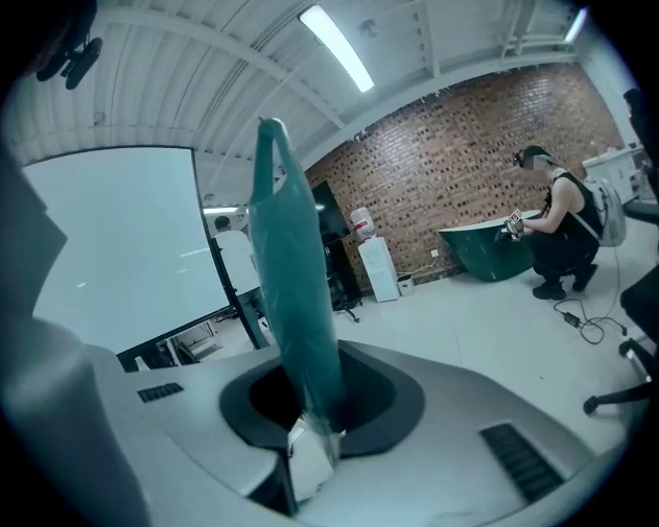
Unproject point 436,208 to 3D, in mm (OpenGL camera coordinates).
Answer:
(1385, 713, -1754)

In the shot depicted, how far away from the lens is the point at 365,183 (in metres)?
2.130

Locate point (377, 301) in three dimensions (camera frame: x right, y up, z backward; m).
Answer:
(0.658, -0.516, -2.078)

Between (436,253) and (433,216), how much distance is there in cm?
48.6

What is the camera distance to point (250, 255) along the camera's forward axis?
1566mm

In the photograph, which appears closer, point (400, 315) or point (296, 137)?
point (400, 315)

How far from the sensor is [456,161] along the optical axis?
1.453 metres

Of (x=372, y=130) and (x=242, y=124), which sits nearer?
(x=242, y=124)

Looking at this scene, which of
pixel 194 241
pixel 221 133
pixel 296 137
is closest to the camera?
pixel 194 241

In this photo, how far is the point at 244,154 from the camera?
6.752 feet

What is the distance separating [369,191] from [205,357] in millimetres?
3812

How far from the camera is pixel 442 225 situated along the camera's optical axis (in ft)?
5.794

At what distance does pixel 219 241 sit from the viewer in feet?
4.476

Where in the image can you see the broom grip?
(295, 309)

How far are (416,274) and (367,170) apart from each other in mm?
1669

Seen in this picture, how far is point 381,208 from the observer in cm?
210.8

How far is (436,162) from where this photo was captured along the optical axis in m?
1.591

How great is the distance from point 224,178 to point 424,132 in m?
3.164
